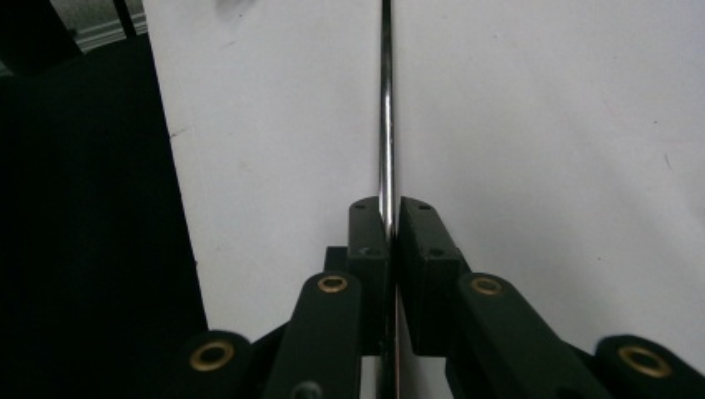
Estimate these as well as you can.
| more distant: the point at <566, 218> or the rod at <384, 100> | the rod at <384, 100> |
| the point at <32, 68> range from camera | 0.326 m |
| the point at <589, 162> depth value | 0.118 m |
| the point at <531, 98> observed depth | 0.129 m |
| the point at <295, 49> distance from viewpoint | 0.145 m |
